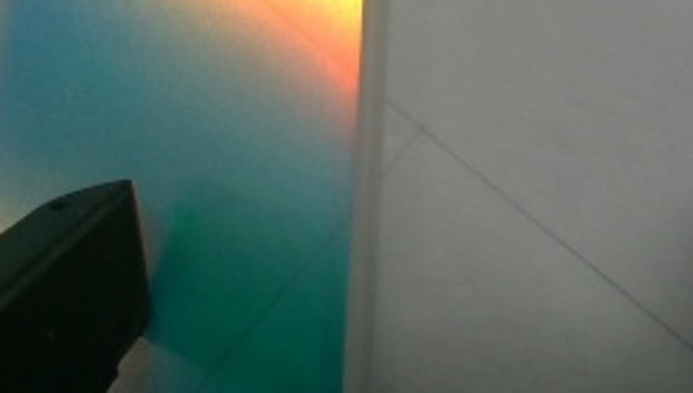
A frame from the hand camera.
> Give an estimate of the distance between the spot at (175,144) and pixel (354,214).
about 0.032 m
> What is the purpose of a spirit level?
A spirit level is used to determine whether a surface is perfectly horizontal or vertical.
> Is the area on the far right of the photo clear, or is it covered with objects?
The area is clear, with no objects resting on it.
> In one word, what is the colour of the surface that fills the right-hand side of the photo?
Grey
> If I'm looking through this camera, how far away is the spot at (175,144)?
about 0.103 m
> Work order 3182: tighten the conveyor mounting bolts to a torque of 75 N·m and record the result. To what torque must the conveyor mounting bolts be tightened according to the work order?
The conveyor mounting bolts must be tightened to a torque of 75 N·m.
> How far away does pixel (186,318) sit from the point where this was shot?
about 0.101 m
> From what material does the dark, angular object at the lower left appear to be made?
It appears to be made of plastic.
